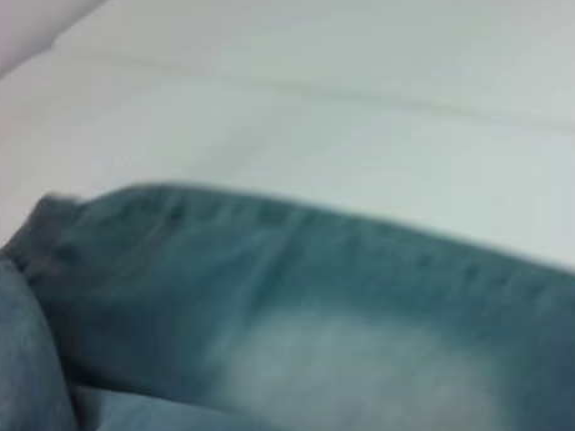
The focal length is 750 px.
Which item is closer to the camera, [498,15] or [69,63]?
[498,15]

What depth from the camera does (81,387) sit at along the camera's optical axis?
45.8cm

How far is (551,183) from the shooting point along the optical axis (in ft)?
1.480

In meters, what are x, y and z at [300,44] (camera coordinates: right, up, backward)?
(0.013, 0.164, -0.728)

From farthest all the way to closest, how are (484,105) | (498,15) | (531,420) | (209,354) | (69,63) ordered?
(69,63), (498,15), (484,105), (209,354), (531,420)

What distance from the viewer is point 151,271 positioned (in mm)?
518

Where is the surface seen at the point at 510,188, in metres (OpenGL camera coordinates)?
(0.138, 0.017, -0.461)

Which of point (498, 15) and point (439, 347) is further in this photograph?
point (498, 15)

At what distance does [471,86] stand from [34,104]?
50.2 cm

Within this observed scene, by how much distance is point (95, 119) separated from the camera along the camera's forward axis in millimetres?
764

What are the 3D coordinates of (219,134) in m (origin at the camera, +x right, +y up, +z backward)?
(-0.058, 0.069, -0.651)

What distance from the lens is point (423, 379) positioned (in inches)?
14.80

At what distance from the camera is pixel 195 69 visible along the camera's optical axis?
77.2 cm

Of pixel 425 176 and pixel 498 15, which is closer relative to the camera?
pixel 425 176

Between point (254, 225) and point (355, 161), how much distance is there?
0.294 ft

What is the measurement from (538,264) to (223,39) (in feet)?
1.622

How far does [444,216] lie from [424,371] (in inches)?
4.68

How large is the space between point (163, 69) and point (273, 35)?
12.2 centimetres

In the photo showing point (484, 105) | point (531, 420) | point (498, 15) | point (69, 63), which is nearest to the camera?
point (531, 420)

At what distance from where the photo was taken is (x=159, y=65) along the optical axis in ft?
2.659

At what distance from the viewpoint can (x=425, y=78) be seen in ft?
1.965

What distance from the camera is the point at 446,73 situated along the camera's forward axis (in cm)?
59.2

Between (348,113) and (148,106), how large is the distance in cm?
23.2
